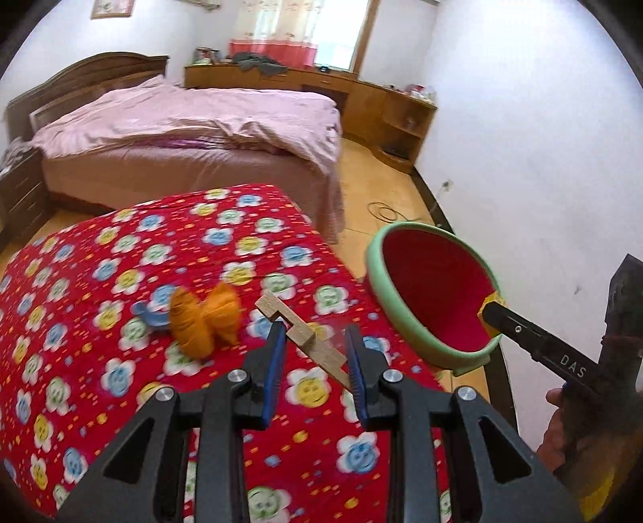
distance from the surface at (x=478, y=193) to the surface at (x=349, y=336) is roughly 59.5 in
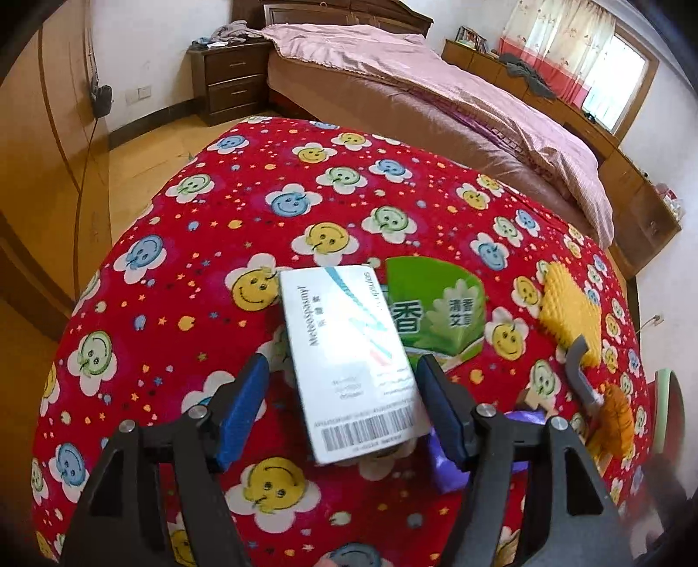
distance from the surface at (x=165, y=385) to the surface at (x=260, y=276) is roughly 3.2 in
